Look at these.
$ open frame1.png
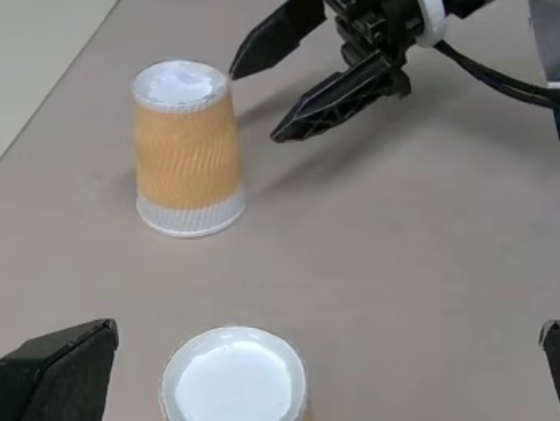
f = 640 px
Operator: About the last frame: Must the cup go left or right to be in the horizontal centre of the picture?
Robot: right
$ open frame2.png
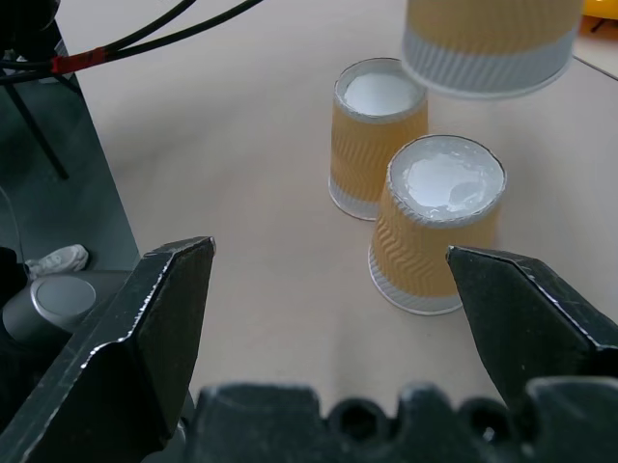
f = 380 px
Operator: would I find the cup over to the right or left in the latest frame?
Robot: right
